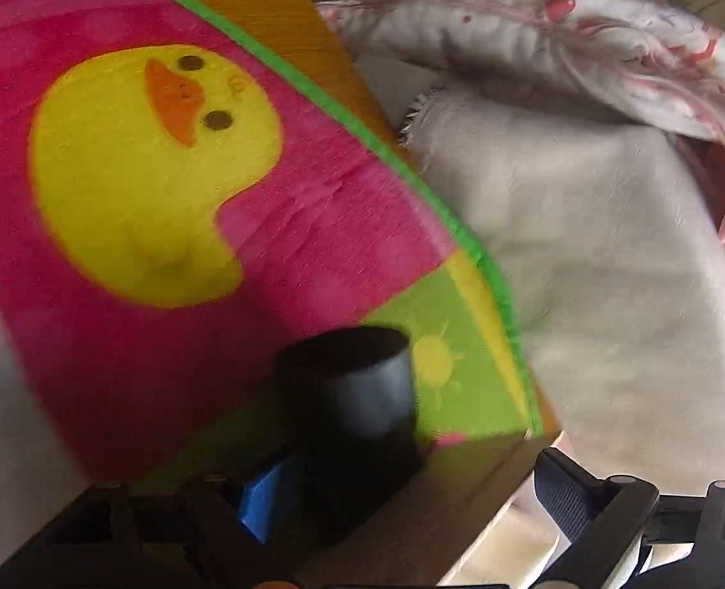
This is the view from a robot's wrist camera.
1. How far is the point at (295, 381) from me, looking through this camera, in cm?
14.7 cm
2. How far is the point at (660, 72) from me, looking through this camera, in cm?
22.9 cm
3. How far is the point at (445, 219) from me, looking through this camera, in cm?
27.2 cm
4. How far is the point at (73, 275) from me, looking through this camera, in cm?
14.2 cm
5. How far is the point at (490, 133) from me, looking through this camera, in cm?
23.6 cm
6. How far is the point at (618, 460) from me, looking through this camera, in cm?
27.1 cm
